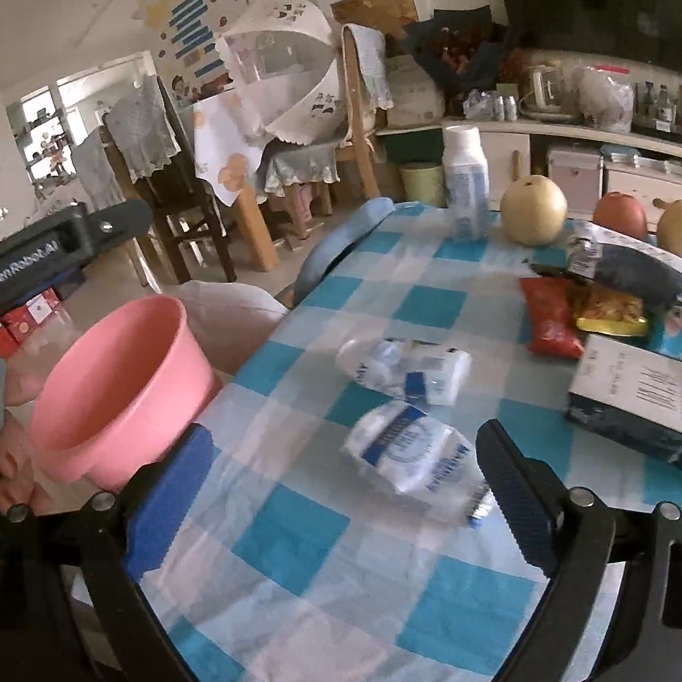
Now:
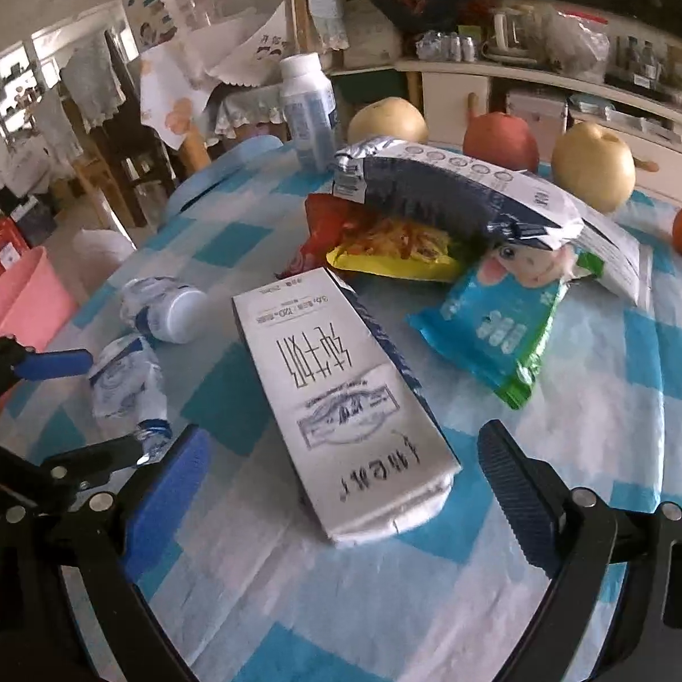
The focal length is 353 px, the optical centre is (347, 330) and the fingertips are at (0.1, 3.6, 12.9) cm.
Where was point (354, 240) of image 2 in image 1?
[585, 307]
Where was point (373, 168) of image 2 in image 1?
[607, 252]
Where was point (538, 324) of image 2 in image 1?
out of view
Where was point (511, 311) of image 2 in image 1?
out of view
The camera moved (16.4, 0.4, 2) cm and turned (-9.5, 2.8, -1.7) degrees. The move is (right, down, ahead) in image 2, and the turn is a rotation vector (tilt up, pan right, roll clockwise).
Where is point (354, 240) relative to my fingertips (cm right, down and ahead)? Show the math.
In image 1: (585, 307)
Lens distortion: too large to triangulate
Estimated depth ~ 20.3 cm
Right of the camera = (x - centre x) * depth / focal length = (354 - 347) * 20.3 / 353 = 0.4 cm
Down from the camera = (y - centre y) * depth / focal length = (240 - 330) * 20.3 / 353 = -5.2 cm
From the fingertips = (right, down, depth) - fingertips = (0.4, -5.2, 20.3) - (0.1, 3.6, 12.9) = (0.3, -8.8, 7.4) cm
Between the fingers? no
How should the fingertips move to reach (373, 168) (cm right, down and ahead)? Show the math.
In image 1: (607, 252)
Lens distortion: too large to triangulate
Estimated depth ~ 17.3 cm
Right of the camera ~ 1.4 cm
Down from the camera ~ -8.6 cm
From the fingertips = (right, down, depth) - fingertips = (1.4, -8.6, 17.3) - (0.1, 3.6, 12.9) = (1.3, -12.2, 4.4) cm
Between the fingers? no
